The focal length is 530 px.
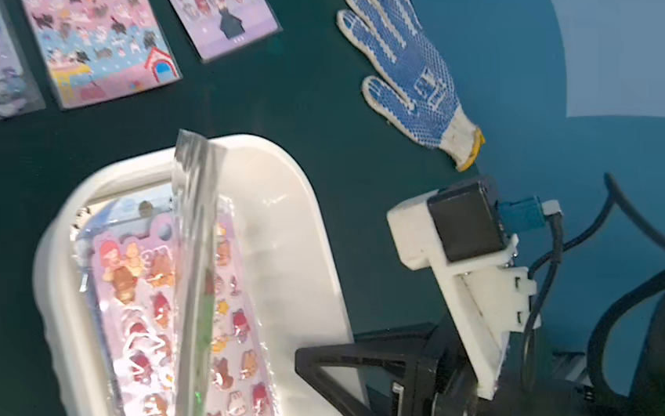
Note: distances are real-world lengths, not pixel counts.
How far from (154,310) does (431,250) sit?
5.72 inches

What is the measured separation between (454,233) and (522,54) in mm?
429

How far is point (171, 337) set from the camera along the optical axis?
0.284m

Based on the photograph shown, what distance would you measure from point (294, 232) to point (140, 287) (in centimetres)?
9.6

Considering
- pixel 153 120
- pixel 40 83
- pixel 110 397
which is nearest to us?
pixel 110 397

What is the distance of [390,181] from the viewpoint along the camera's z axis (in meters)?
0.534

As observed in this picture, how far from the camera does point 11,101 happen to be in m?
0.280

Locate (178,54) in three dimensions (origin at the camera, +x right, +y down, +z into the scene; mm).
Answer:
(-118, -109, 382)

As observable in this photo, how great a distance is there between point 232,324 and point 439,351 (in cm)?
11.9

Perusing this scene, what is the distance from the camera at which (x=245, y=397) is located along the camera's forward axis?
33.5 cm

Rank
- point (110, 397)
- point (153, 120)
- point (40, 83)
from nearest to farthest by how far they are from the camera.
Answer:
point (110, 397)
point (40, 83)
point (153, 120)

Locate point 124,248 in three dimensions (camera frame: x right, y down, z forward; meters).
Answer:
(-0.113, 0.022, 0.267)

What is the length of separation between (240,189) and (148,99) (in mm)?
100

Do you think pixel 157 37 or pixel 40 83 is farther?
pixel 157 37

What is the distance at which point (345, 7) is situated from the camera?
540 mm

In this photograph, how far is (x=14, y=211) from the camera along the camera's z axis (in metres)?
0.274

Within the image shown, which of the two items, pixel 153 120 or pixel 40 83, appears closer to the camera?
pixel 40 83

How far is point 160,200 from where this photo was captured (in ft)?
0.939

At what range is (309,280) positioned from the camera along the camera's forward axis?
0.325m

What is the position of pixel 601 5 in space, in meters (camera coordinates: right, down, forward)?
(0.248, -0.189, 0.600)

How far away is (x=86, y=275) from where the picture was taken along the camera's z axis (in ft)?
0.826

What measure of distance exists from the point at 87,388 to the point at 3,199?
0.396ft
